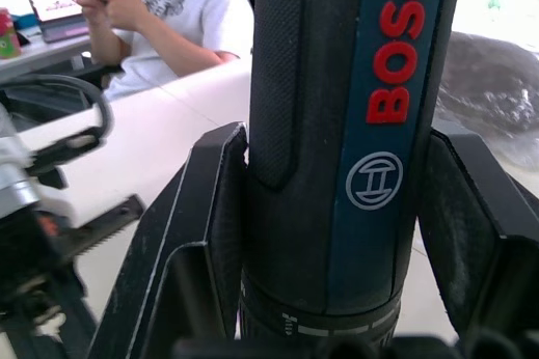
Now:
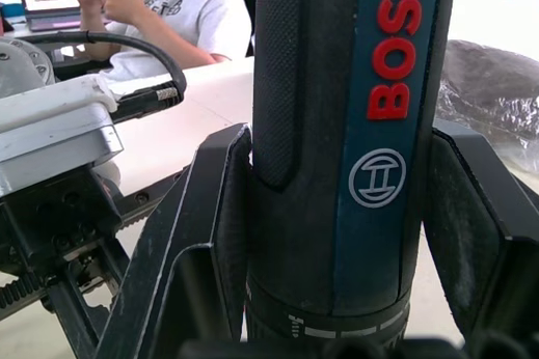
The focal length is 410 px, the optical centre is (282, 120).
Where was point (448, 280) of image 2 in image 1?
on the gripper
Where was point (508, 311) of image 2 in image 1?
on the gripper
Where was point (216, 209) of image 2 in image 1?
on the gripper
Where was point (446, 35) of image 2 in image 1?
on the gripper
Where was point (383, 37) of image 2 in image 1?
on the gripper
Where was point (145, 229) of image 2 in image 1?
on the gripper
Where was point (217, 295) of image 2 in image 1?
on the gripper
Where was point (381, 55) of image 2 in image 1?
on the gripper
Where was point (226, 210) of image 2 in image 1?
on the gripper
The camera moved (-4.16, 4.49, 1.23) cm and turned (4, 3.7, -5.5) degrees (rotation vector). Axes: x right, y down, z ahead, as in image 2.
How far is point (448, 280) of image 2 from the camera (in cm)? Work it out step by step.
Match in image 1: it moves with the camera, so can't triangulate
Estimated depth ≈ 7.3 cm
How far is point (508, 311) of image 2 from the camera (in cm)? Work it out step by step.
Match in image 1: it moves with the camera, so can't triangulate
Estimated depth ≈ 6.1 cm
